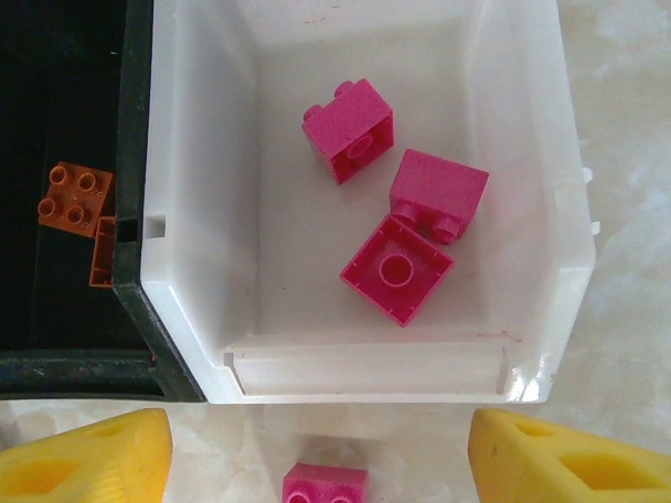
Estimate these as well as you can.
Question: Quick one: left or right to line the gripper up with the black container near (59,66)?
1. right 2. left
Answer: 2

Question: If the robot picked up the pink lego near (351,130) and carried it over to the white container near (253,234), would it move up or down in the image?
1. down 2. up
Answer: 1

Question: Lateral alignment with the white container near (253,234): which direction should the gripper move?
1. left 2. right
Answer: 1

Question: Right or left — which way should the gripper go to line up with the pink lego near (351,130)?
1. left 2. right
Answer: 2

Question: Which vertical direction in the frame gets the white container near (253,234) over to the pink brick near (323,496)?
1. down 2. up
Answer: 1

